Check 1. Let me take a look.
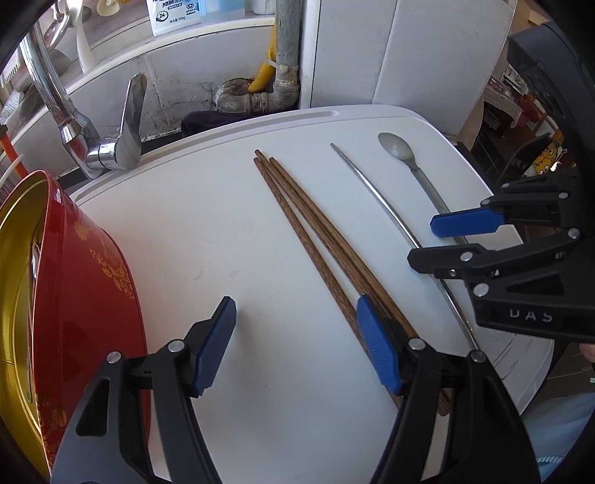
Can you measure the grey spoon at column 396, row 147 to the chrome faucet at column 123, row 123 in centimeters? 27.7
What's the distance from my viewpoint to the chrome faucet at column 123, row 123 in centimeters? 15.4
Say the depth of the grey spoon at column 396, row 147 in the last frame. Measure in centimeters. 20.0
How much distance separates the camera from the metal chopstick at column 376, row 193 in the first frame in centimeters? 17.2
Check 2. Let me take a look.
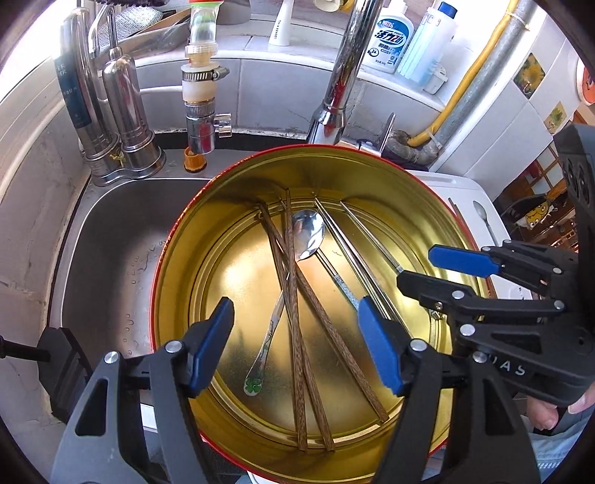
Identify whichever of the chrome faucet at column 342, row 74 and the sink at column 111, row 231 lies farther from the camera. sink
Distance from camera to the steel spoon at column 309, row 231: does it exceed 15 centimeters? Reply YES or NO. YES.
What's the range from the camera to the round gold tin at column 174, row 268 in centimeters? 13.9
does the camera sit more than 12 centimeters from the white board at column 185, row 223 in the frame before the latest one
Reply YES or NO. YES.
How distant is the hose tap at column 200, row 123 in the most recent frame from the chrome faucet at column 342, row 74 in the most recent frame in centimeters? 15.8
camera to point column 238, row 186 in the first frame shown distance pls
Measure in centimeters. 17.4
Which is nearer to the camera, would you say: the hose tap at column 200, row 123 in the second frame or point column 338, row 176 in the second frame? hose tap at column 200, row 123 in the second frame
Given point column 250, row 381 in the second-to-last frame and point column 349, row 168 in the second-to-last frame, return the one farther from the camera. point column 349, row 168 in the second-to-last frame
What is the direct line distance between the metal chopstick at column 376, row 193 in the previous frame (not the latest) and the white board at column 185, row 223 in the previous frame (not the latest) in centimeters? 15.0
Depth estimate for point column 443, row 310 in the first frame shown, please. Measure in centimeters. 12.8
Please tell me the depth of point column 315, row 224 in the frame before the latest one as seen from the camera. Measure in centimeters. 15.4
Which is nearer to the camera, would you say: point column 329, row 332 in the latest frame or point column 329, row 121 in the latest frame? point column 329, row 332 in the latest frame
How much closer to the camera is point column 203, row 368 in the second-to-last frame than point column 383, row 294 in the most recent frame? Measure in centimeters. 15.4
